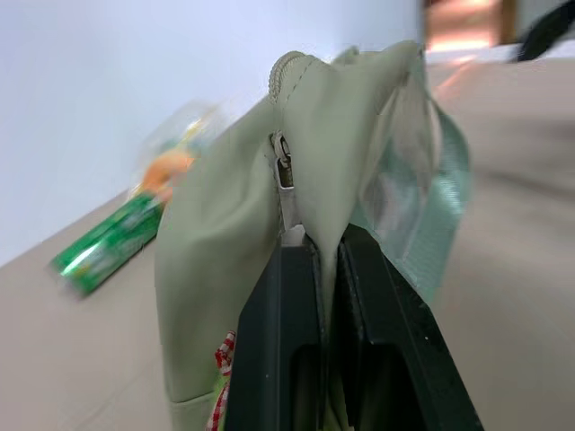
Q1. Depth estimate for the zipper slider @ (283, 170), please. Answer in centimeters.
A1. 10.6 cm

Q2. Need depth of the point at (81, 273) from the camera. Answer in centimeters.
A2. 39.1 cm

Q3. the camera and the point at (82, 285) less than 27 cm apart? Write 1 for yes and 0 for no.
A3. 0

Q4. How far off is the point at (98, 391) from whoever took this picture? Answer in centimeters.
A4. 28.9 cm

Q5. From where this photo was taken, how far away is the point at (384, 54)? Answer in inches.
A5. 5.1 in

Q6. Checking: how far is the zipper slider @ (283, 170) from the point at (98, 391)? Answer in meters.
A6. 0.290 m

